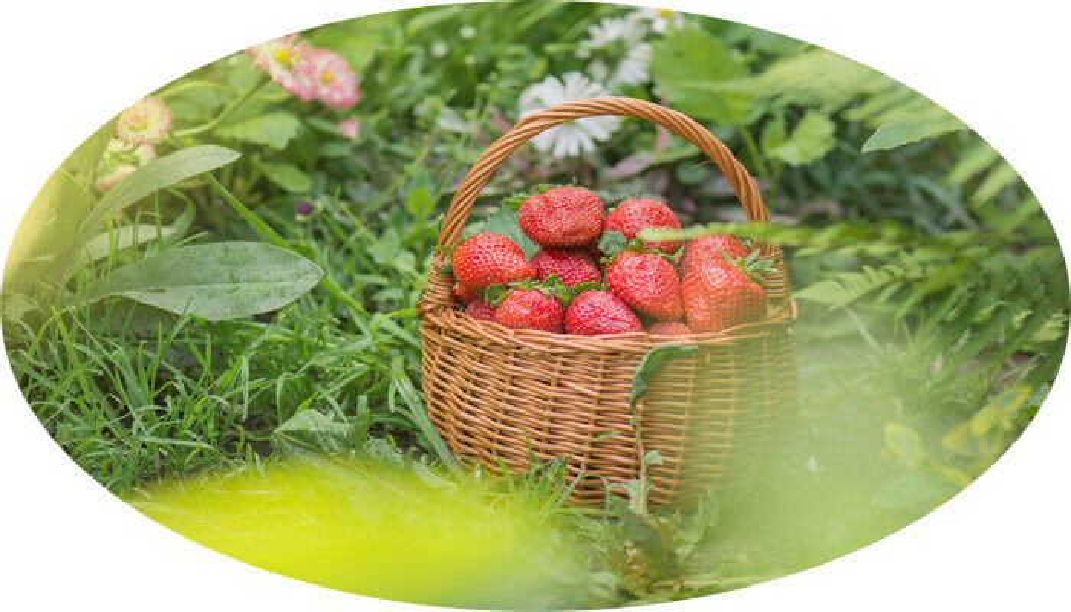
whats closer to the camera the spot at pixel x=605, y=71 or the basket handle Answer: The basket handle
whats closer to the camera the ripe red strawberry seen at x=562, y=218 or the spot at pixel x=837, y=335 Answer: The ripe red strawberry seen at x=562, y=218
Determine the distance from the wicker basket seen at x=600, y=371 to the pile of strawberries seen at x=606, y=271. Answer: About 0.06 m
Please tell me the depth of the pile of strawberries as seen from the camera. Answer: About 0.71 m
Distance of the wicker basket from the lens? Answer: About 0.67 m
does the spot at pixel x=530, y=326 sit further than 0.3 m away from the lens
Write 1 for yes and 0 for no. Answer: 1
